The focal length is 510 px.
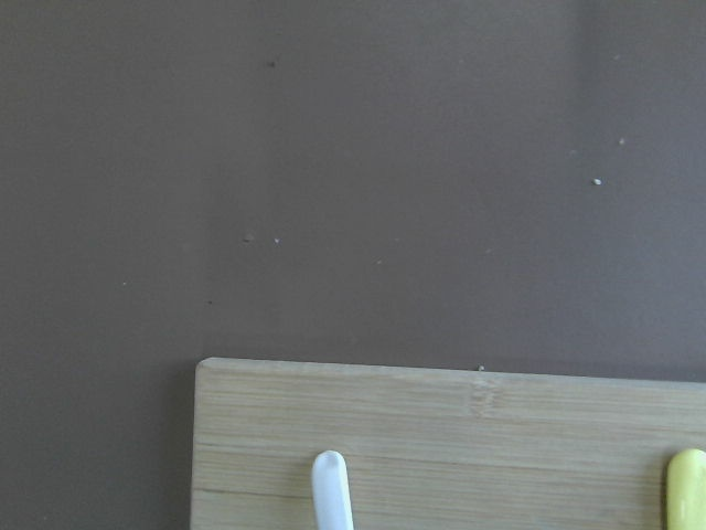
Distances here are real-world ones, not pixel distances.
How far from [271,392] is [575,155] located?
0.193 m

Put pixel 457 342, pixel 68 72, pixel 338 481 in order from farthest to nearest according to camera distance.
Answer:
pixel 68 72, pixel 457 342, pixel 338 481

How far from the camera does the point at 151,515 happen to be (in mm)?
275

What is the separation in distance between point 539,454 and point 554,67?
7.51 inches

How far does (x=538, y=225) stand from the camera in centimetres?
25.9

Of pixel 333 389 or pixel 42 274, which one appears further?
pixel 42 274

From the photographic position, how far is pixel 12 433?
283 mm

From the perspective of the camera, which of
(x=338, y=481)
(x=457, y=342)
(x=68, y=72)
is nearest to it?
(x=338, y=481)

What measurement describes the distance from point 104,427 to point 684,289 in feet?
1.020

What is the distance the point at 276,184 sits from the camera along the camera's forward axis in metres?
0.271

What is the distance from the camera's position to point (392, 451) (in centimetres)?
24.7

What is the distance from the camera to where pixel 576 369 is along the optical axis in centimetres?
25.6

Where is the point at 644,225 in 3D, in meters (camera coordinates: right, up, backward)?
(0.145, 0.019, -0.254)

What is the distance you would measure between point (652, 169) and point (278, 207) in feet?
0.625

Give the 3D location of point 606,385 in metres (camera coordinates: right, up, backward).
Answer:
(0.118, -0.058, -0.240)

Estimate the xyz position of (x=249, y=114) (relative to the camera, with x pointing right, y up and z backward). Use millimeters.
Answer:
(-56, 80, -273)

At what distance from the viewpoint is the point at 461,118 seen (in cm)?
26.3

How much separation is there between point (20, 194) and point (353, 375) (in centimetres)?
21.1

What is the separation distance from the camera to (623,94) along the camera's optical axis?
256 mm

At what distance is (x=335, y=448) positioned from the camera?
0.817 ft

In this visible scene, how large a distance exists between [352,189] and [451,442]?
0.135 metres

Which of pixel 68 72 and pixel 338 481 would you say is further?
pixel 68 72

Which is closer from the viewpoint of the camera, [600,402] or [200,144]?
[600,402]
